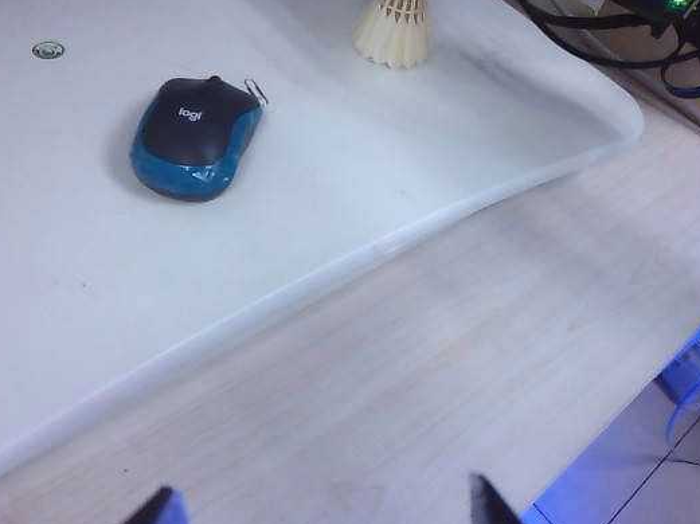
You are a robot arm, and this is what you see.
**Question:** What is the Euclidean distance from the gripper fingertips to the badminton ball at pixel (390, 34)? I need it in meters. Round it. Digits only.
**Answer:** 0.40

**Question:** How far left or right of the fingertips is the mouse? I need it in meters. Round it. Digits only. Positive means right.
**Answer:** -0.09

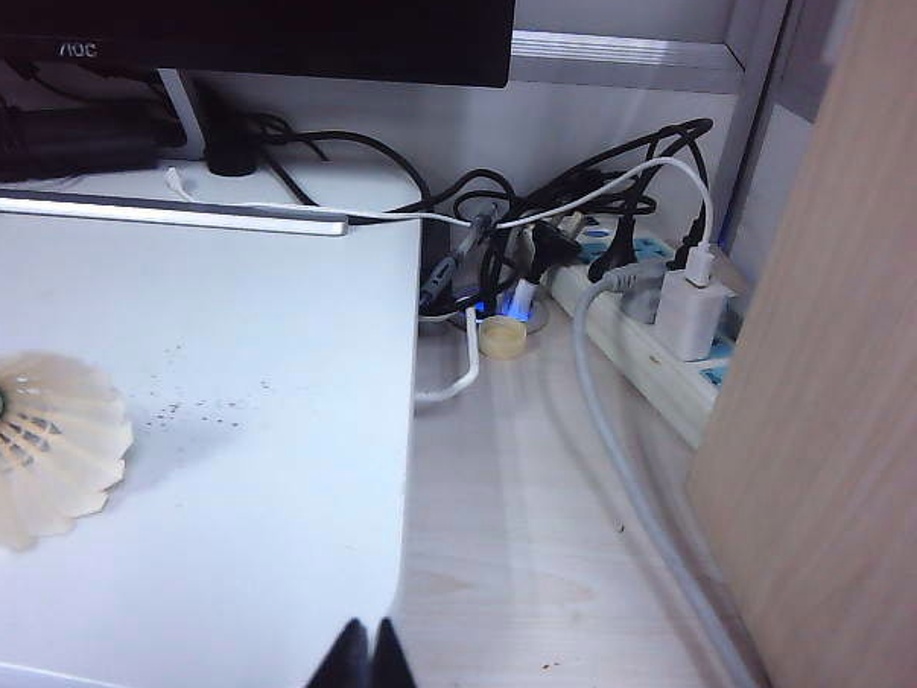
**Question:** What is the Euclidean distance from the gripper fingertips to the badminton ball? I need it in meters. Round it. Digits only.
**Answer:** 0.19

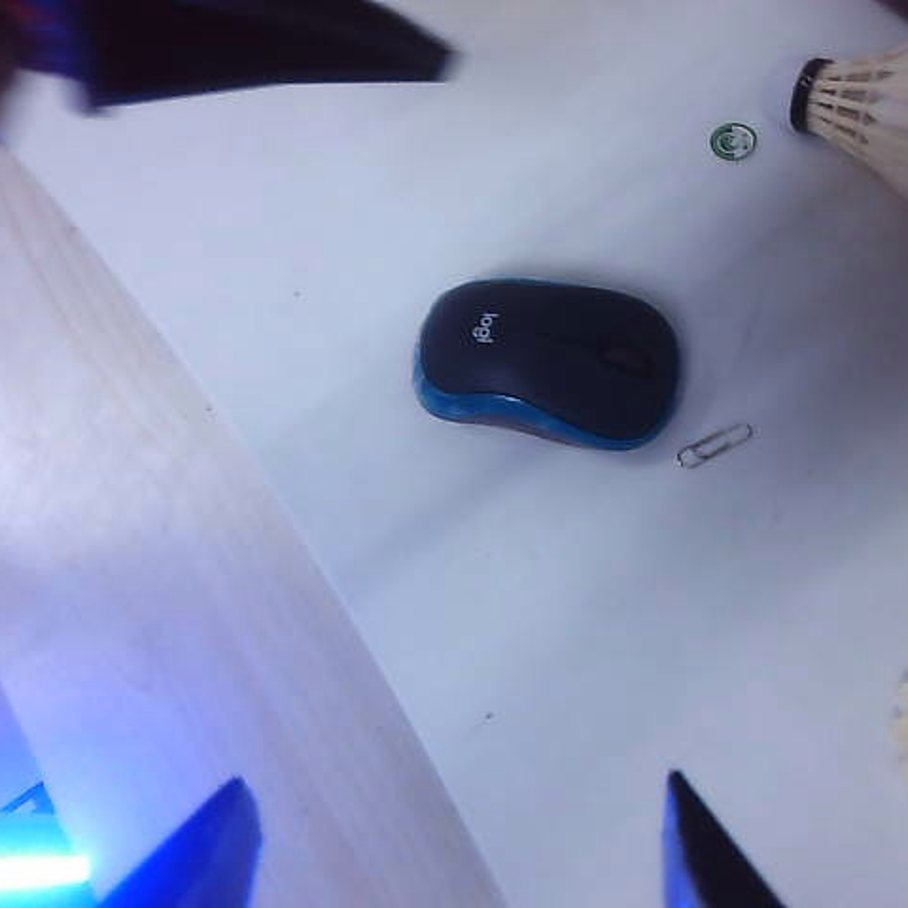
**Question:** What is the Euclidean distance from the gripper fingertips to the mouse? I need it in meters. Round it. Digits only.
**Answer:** 0.21

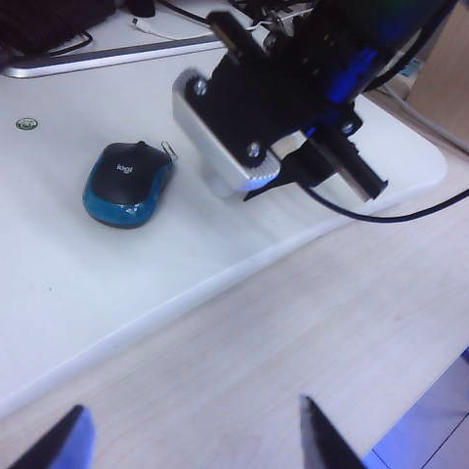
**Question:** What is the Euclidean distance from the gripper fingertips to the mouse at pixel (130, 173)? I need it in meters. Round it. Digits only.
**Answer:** 0.26

